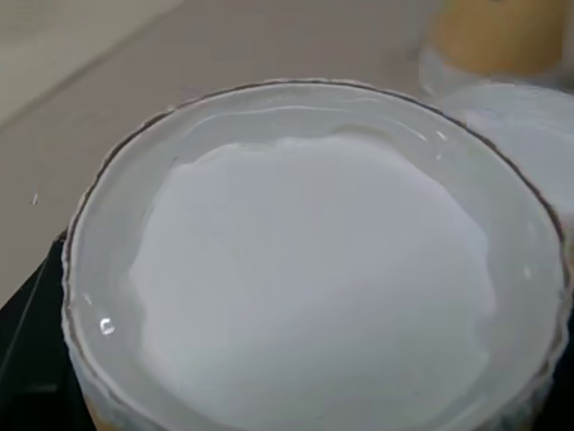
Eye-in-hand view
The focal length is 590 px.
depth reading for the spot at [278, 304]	6.3 centimetres.
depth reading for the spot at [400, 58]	32.1 centimetres.
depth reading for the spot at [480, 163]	7.1 centimetres.
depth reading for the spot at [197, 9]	36.9 centimetres.
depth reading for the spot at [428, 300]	6.5 centimetres.
